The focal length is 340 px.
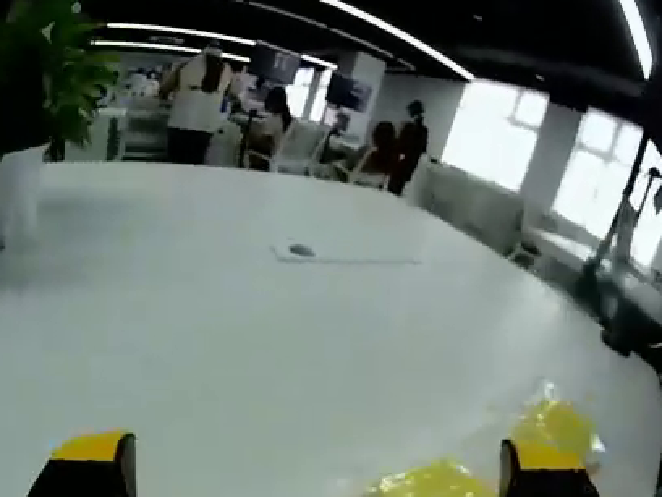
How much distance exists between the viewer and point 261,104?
10.011 ft

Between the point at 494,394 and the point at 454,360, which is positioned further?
the point at 454,360

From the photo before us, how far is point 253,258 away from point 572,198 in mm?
4585

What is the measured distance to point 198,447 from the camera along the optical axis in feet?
0.596

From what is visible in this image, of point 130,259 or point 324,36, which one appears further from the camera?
point 324,36

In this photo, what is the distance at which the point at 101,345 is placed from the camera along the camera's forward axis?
0.751 feet

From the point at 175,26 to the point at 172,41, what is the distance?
478mm

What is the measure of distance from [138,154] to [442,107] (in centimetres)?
470.0

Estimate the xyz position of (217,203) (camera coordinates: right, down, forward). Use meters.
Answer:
(-0.218, -0.090, 0.634)

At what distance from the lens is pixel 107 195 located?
1.742 ft

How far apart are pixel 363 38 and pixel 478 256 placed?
5299 mm

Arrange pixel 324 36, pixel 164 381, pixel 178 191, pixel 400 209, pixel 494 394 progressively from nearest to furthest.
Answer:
pixel 164 381 → pixel 494 394 → pixel 178 191 → pixel 400 209 → pixel 324 36

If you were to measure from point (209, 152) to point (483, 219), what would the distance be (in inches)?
89.83

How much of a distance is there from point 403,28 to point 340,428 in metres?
4.627

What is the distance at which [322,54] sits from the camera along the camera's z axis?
5.997 meters

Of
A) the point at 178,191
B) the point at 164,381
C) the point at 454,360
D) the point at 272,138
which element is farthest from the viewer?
the point at 272,138

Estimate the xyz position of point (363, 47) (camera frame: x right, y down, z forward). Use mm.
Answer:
(592, -3552, 5277)

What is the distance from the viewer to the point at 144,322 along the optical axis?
274mm

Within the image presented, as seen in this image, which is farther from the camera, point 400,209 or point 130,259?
point 400,209

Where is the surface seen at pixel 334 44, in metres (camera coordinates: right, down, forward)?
(0.093, -3.862, 5.639)

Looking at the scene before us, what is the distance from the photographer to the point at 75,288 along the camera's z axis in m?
0.278

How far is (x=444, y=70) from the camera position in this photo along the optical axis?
5.072 metres

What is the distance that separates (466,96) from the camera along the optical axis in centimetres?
485.2
